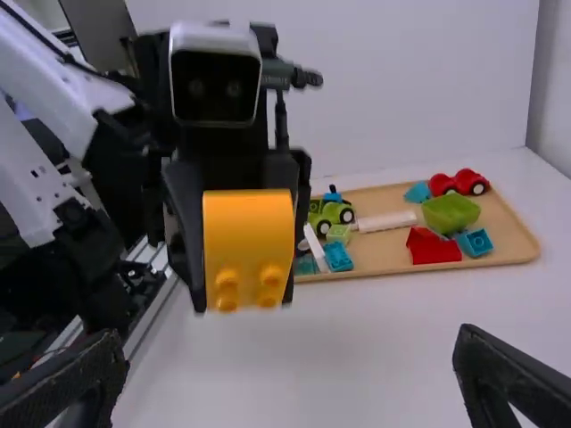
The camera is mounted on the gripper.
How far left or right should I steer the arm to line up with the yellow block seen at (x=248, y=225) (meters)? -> Left by 0.014 meters
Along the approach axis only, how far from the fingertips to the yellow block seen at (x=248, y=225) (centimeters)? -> 3.5 centimeters
